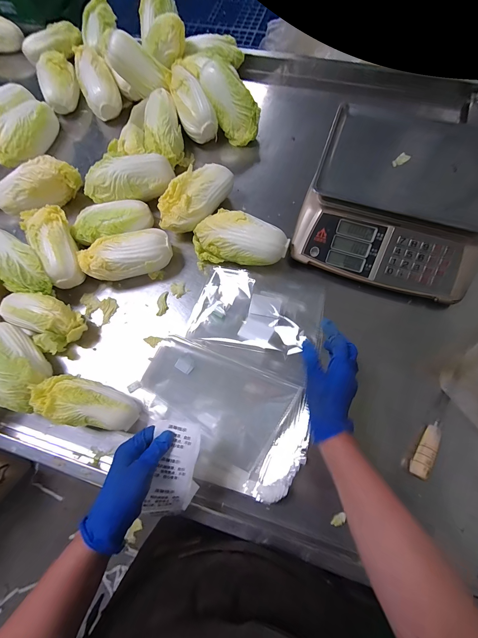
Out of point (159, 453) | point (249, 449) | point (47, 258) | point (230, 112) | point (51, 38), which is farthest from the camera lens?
point (51, 38)

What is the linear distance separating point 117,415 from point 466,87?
1156mm

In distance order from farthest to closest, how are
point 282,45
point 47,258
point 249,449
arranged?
1. point 282,45
2. point 47,258
3. point 249,449

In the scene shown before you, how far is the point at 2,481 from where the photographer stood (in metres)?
1.095

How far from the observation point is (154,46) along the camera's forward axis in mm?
701

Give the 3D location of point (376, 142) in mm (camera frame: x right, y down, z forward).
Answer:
(332, -427, 660)

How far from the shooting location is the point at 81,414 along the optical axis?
17.38 inches

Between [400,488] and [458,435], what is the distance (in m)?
0.135

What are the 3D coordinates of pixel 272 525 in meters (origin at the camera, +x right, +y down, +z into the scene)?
(0.051, 0.313, 0.413)

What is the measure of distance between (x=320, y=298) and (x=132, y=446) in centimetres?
42.3

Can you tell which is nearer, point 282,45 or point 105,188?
point 105,188

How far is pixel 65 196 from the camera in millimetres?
662

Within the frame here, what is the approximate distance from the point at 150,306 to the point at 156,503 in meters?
0.355

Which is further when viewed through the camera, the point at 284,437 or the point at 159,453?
the point at 284,437

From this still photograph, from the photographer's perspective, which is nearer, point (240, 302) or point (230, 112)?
point (240, 302)

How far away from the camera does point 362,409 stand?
0.517m

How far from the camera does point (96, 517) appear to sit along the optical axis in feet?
1.016

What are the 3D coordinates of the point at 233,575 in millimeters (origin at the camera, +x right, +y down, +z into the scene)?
(-6, 288, 306)

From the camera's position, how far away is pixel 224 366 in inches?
20.12

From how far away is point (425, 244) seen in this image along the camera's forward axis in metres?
0.519

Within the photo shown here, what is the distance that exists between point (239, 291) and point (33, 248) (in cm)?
42.5

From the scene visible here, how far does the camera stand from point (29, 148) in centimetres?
69.8

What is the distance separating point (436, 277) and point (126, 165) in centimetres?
67.1
